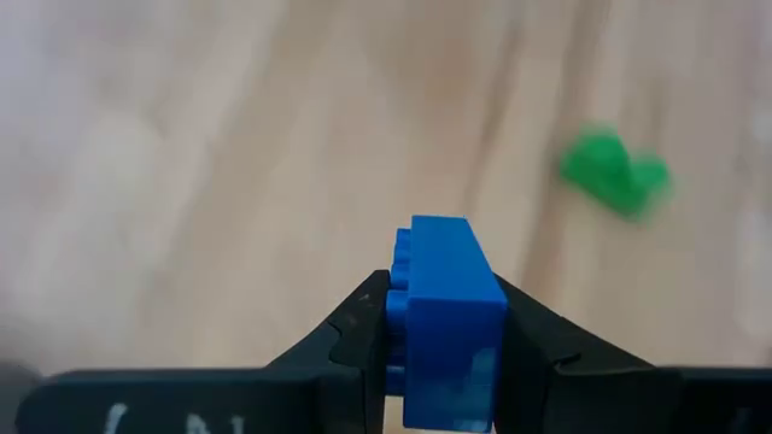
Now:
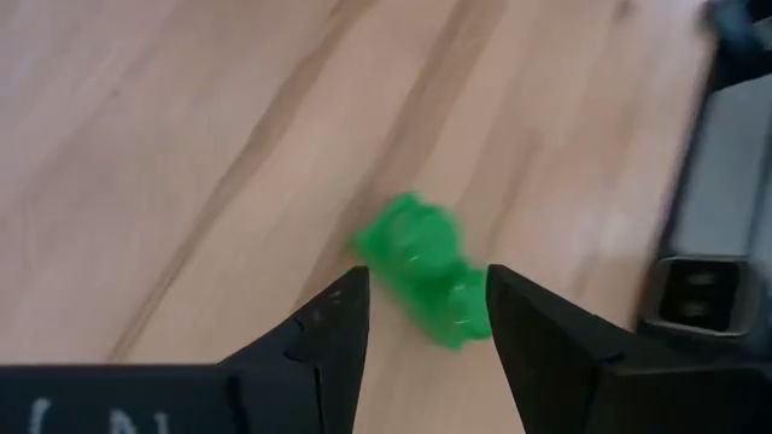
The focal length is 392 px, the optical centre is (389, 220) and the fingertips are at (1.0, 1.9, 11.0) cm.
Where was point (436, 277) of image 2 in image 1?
[614, 173]
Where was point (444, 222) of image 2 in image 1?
[613, 141]
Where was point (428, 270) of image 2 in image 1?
[605, 169]
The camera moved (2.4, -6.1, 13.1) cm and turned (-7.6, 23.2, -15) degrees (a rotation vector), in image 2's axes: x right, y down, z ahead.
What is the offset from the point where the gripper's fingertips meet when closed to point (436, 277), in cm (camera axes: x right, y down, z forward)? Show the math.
Same point in image 1: (614, 173)
Lens distortion: small
With the camera's turn undone = (614, 173) rotated by (7.6, -23.2, 15) degrees = (448, 163)
Disparity in y = 163 - 277 = -114 px
Pixels from centre = 163 - 220 = -57 px
Depth = (focal length * move down - pixels from centre * move ahead) / disparity = (392 * (-6.1) - (-57) * 13.1) / (-114) = (-2391.2 - (-746.7)) / (-114) = -1644.5 / (-114) = 14.4 cm
Right of the camera = (x - centre x) * depth / focal length = (436 - 389) * 14.4 / 392 = 1.7 cm
Down from the camera = (y - centre y) * depth / focal length = (277 - 220) * 14.4 / 392 = 2.1 cm
From the fingertips = (right, down, depth) - fingertips = (1.7, 2.1, 14.4) - (1.0, 1.9, 11.0) = (0.7, 0.2, 3.4) cm
Would closing now pinch that exact spot? no
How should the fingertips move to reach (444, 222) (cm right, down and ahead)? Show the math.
Same point in image 1: (613, 141)
Lens distortion: small
With the camera's turn undone = (613, 141) rotated by (7.6, -23.2, 15) degrees = (455, 135)
Disparity in y = 135 - 222 = -87 px
Pixels from centre = 135 - 220 = -85 px
Depth = (focal length * move down - pixels from centre * move ahead) / disparity = (392 * (-6.1) - (-85) * 13.1) / (-87) = (-2391.2 - (-1113.5)) / (-87) = -1277.7 / (-87) = 14.7 cm
Right of the camera = (x - centre x) * depth / focal length = (444 - 389) * 14.7 / 392 = 2.1 cm
Down from the camera = (y - centre y) * depth / focal length = (222 - 220) * 14.7 / 392 = 0.1 cm
From the fingertips = (right, down, depth) - fingertips = (2.1, 0.1, 14.7) - (1.0, 1.9, 11.0) = (1.1, -1.8, 3.7) cm
Would closing now pinch that exact spot? no
